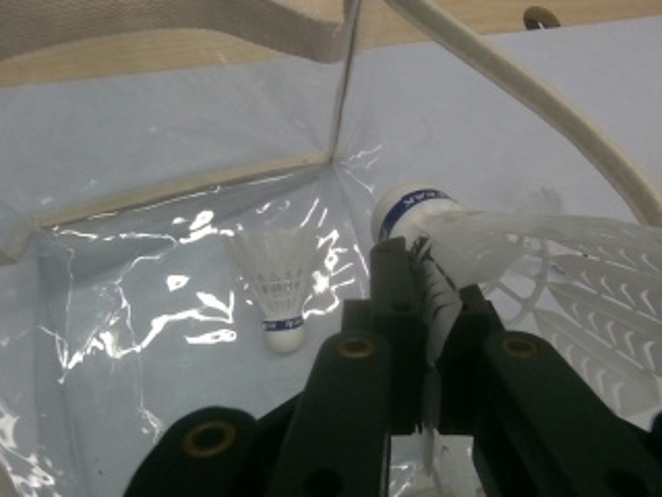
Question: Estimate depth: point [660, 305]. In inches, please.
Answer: I'd say 4.1 inches.

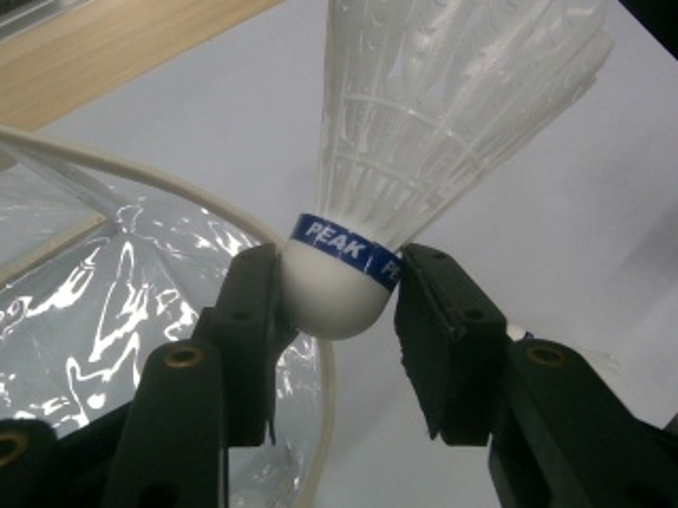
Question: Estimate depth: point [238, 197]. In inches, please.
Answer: I'd say 14.4 inches.

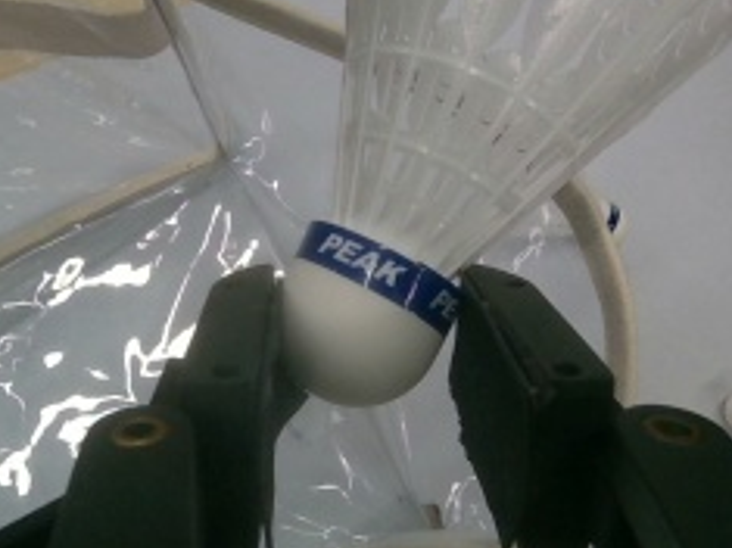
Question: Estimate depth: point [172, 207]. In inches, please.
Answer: I'd say 14.1 inches.

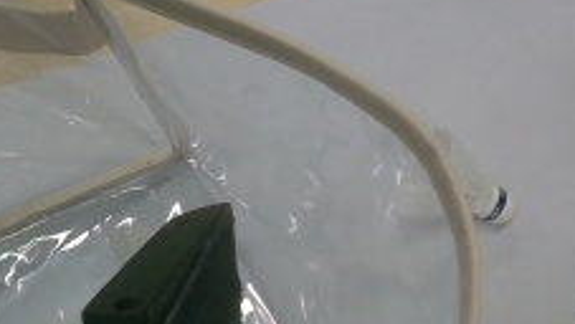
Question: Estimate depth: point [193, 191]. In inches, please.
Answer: I'd say 14.4 inches.

